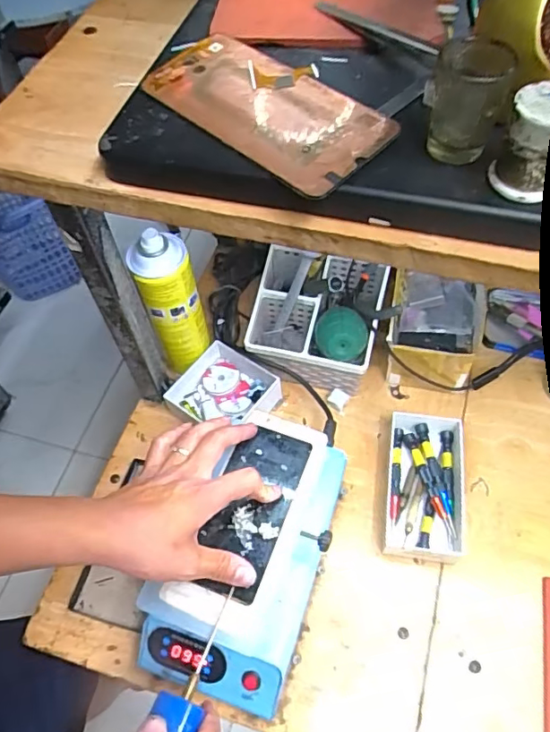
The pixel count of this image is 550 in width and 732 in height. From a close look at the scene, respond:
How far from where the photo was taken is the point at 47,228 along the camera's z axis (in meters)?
1.565

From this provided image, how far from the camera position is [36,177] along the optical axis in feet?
1.071

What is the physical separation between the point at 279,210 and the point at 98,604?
0.469 meters

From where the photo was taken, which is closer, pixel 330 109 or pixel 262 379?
pixel 330 109

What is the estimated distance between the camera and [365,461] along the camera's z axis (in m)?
0.631

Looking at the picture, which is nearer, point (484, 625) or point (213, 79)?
point (213, 79)

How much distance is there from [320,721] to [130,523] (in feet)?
0.928

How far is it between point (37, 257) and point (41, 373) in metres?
0.346

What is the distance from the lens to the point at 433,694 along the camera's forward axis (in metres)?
0.509

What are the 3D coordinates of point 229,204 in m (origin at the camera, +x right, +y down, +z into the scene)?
(-0.025, -0.091, 0.304)

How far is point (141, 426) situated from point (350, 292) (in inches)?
12.22

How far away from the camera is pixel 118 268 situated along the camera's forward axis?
1.677 ft

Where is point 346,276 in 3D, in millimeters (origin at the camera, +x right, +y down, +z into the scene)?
(88, -111, 668)

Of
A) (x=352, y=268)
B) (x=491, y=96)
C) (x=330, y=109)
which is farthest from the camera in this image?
(x=352, y=268)

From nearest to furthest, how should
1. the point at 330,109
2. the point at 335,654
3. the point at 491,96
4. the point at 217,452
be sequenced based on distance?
the point at 491,96 < the point at 330,109 < the point at 217,452 < the point at 335,654

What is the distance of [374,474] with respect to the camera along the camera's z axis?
622mm

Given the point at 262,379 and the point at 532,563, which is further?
the point at 262,379

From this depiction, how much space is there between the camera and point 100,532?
380 millimetres

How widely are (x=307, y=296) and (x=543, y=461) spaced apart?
1.068ft

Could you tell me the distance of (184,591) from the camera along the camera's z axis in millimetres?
444

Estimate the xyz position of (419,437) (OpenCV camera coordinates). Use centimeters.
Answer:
(16.5, 8.1, 61.9)

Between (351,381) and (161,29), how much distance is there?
405 mm

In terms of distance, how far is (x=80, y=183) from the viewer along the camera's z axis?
12.63 inches
